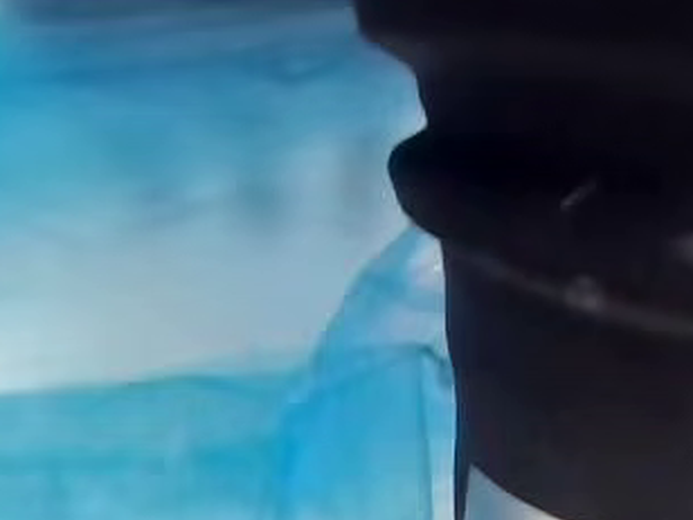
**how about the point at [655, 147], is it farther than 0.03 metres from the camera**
Yes.

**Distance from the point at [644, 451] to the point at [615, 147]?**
0.033 metres.

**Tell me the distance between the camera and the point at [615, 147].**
0.062 metres.

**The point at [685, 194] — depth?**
0.060 metres.

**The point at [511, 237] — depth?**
0.065 metres.

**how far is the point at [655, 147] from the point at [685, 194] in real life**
0.005 metres.

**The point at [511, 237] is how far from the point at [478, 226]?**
0.004 metres.

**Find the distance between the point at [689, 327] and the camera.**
0.060 metres.

